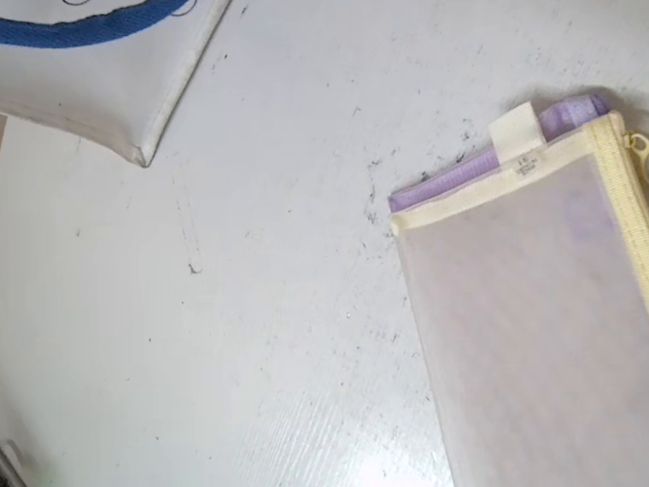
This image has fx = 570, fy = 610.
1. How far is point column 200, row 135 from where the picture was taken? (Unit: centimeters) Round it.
Roughly 43 centimeters
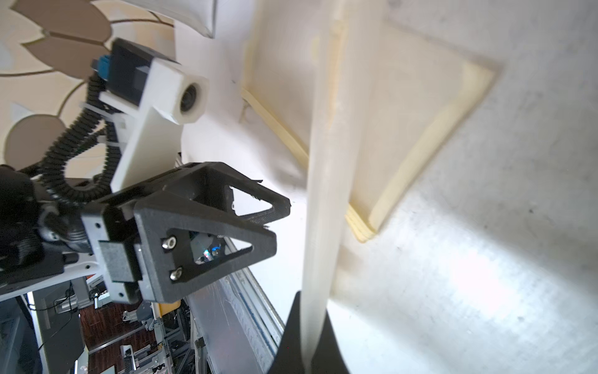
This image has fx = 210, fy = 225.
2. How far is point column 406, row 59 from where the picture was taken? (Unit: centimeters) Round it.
Roughly 12 centimeters
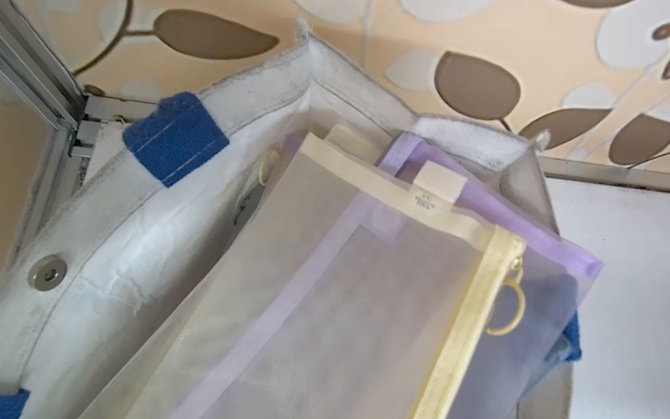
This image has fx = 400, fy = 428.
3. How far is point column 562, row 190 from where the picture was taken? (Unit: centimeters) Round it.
Roughly 46 centimeters
